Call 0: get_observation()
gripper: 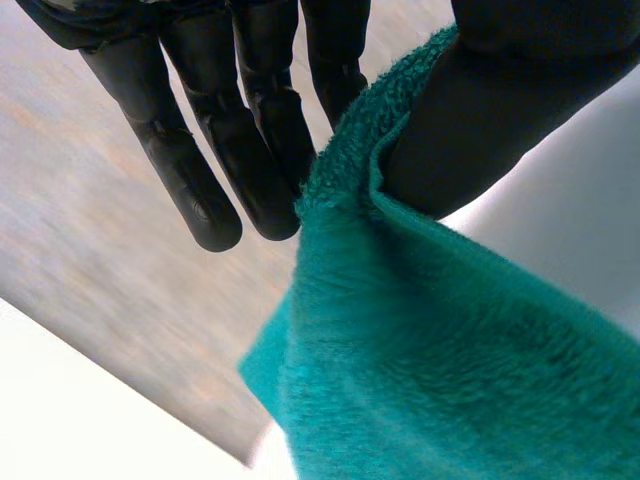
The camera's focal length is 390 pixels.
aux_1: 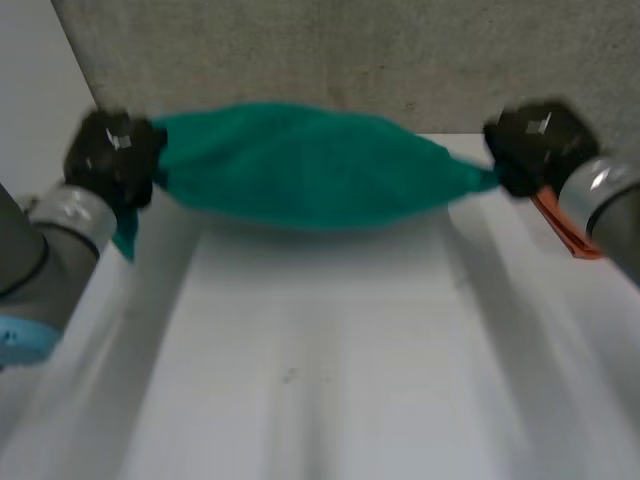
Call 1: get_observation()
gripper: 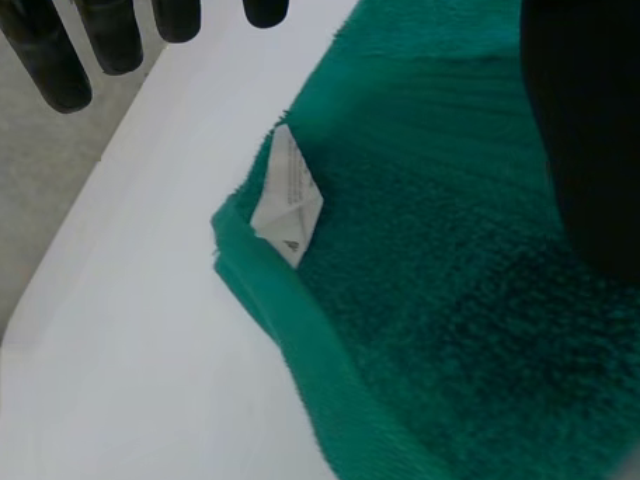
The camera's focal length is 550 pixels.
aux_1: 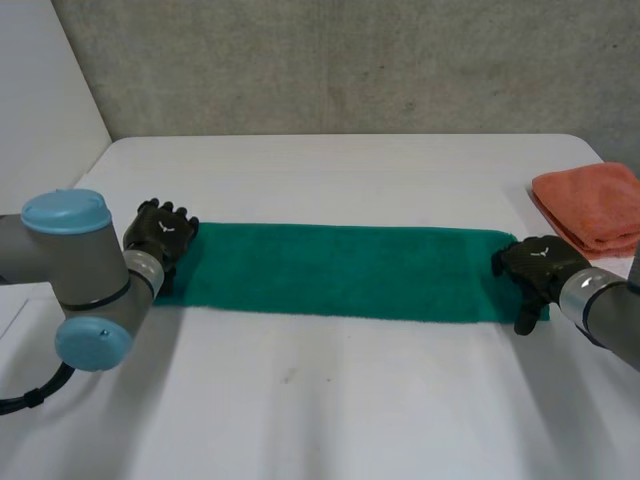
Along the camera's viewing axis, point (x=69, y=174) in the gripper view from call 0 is 57.1 cm out.
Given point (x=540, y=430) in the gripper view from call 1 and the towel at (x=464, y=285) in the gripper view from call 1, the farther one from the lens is the towel at (x=464, y=285) in the gripper view from call 1.
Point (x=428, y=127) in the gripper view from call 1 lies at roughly 17.3 cm from the camera.
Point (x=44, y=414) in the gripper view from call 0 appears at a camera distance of 44.0 cm.
